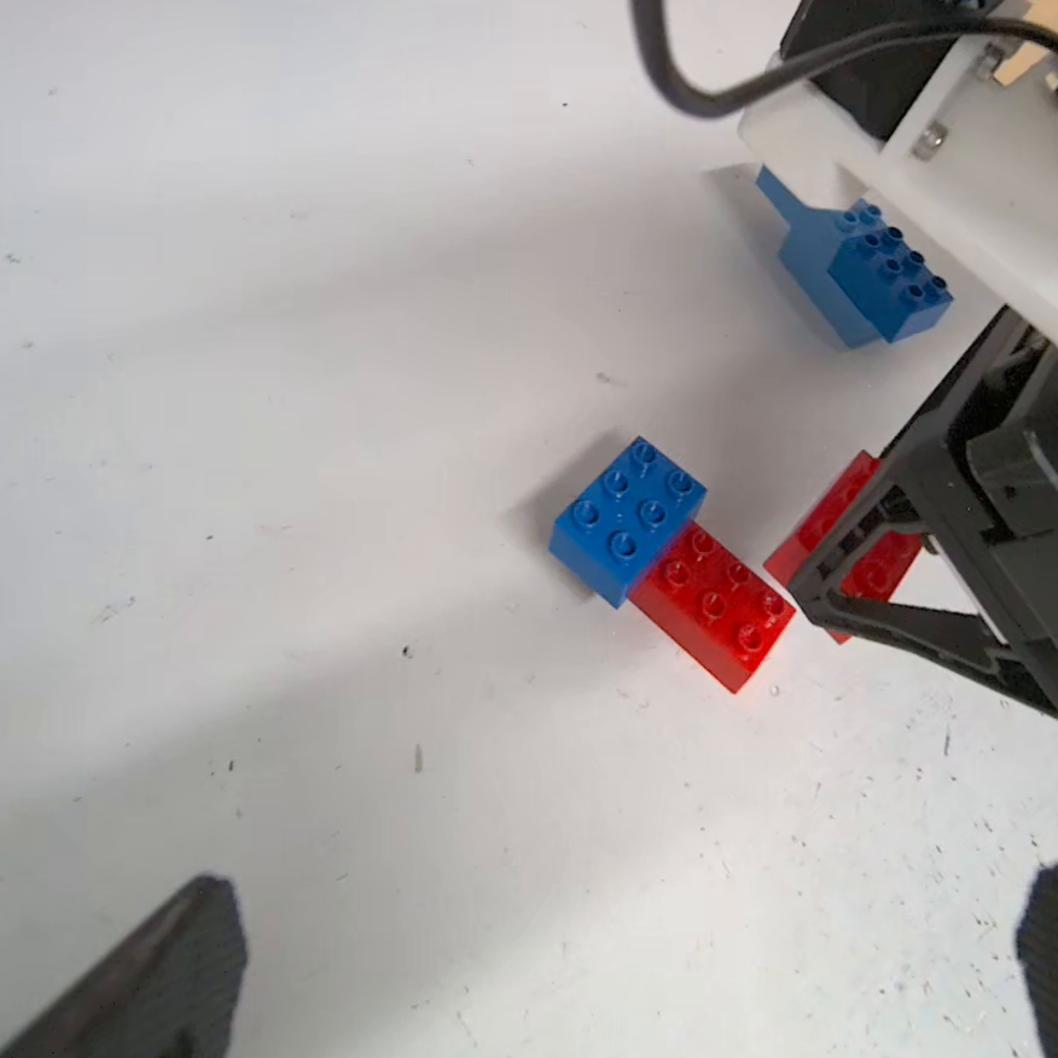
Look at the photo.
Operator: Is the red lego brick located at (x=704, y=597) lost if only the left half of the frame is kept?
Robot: yes
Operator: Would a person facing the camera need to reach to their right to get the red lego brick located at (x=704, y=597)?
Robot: no
